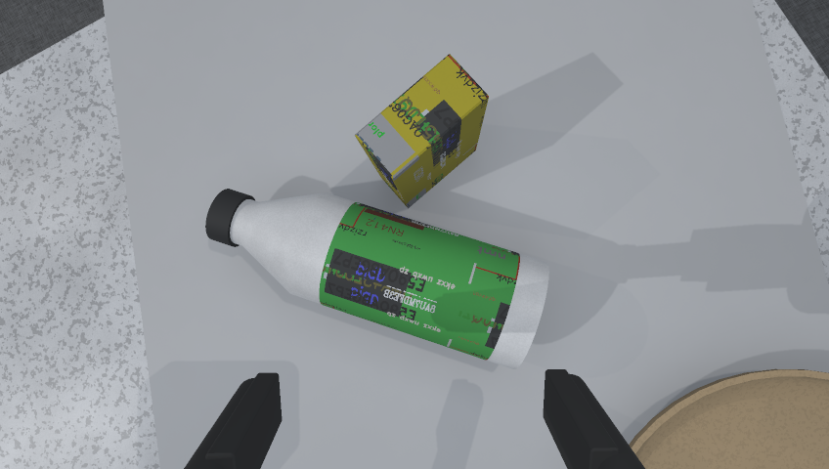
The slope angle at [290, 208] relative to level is 43°.
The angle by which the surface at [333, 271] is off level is 18°.
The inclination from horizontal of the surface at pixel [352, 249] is 8°.
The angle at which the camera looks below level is 84°.
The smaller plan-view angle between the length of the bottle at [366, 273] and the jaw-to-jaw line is 19°.
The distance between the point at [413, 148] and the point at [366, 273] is 66 mm.
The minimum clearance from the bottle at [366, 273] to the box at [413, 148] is 9 mm.
